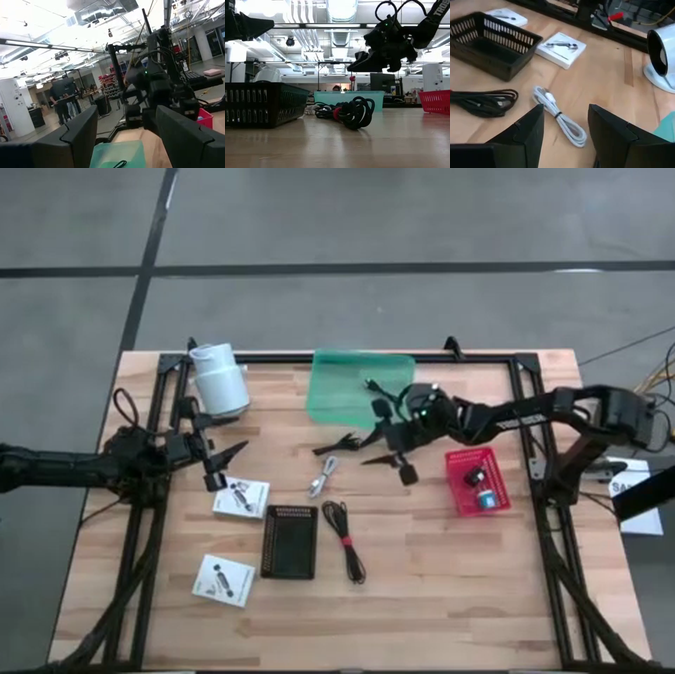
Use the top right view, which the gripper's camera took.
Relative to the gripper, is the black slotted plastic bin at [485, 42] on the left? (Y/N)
Y
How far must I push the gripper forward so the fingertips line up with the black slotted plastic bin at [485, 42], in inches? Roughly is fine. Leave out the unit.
10
